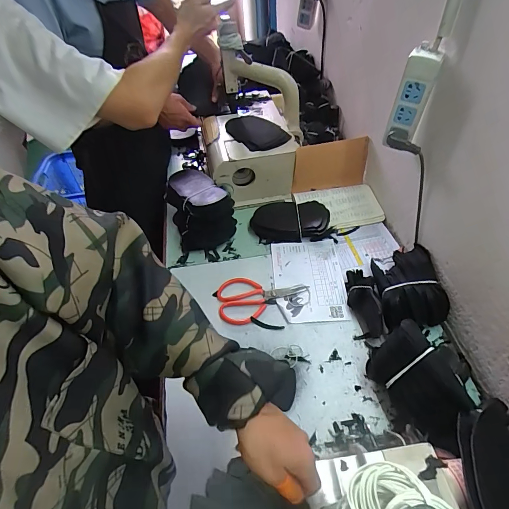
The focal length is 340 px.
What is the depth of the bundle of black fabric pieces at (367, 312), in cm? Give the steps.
Edges: (357, 269), (372, 347)
True size ≈ 15.6 cm
Apparent size = √((372 − 357)² + (347 − 269)²) = 79 px
Distance from the camera = focal length × true size ÷ apparent size = 340 × 15.6 ÷ 79 = 67.1 cm
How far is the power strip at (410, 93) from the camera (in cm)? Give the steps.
Edges: (428, 42), (396, 137)
True size ≈ 17.5 cm
Apparent size = √((428 − 396)² + (137 − 42)²) = 100 px
Distance from the camera = focal length × true size ÷ apparent size = 340 × 17.5 ÷ 100 = 59.5 cm
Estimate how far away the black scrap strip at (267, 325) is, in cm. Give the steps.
Edges: (249, 318), (283, 329)
True size ≈ 6.9 cm
Apparent size = √((283 − 249)² + (329 − 318)²) = 36 px
Distance from the camera = focal length × true size ÷ apparent size = 340 × 6.9 ÷ 36 = 65.2 cm
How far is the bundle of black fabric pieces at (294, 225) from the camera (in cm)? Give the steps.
Edges: (249, 224), (330, 219)
True size ≈ 19.6 cm
Apparent size = √((330 − 249)² + (224 − 219)²) = 81 px
Distance from the camera = focal length × true size ÷ apparent size = 340 × 19.6 ÷ 81 = 82.3 cm
